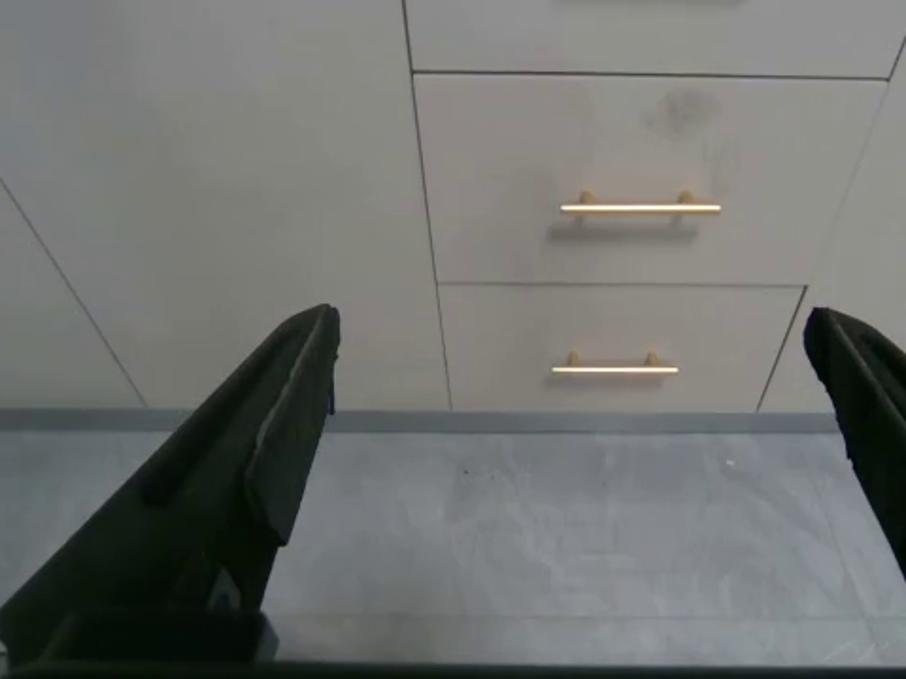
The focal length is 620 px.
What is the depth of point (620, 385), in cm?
85.8
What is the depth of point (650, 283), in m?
0.711
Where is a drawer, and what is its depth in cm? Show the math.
Position in the image: (712, 329)
Edges: (446, 347), (778, 347)
Size in pixels = 778 - 446 = 332 px
Physical size ≈ 42.8 cm
Depth = focal length * physical size / size in pixels = 620 * 42.8 / 332 = 79.9 cm
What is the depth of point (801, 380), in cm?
84.8
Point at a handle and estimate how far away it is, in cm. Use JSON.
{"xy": [687, 206], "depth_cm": 62.6}
